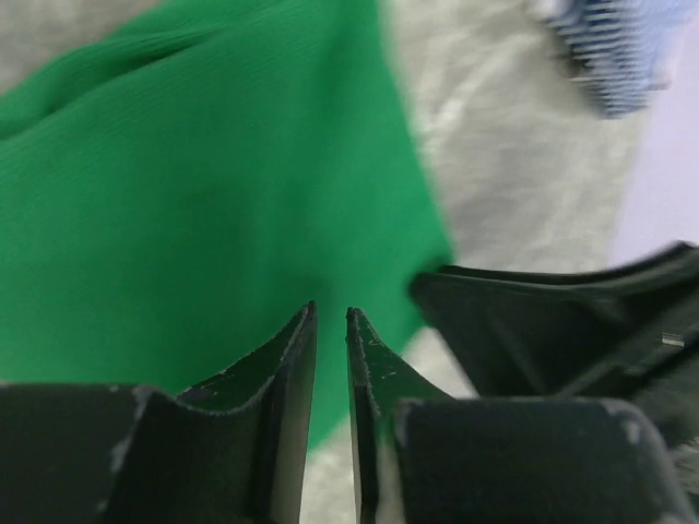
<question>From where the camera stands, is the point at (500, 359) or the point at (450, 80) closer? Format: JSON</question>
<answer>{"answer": "point at (500, 359)"}</answer>
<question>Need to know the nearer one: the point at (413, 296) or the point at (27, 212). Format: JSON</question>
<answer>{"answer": "point at (27, 212)"}</answer>
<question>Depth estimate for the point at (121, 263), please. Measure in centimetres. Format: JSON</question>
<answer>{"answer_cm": 13.5}</answer>
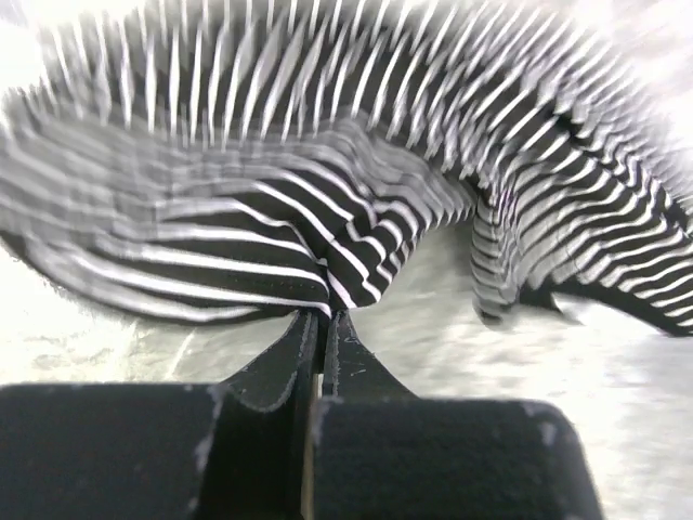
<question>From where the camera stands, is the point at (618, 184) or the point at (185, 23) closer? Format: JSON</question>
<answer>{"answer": "point at (185, 23)"}</answer>
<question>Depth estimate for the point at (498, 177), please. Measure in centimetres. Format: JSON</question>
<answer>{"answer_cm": 26.2}</answer>
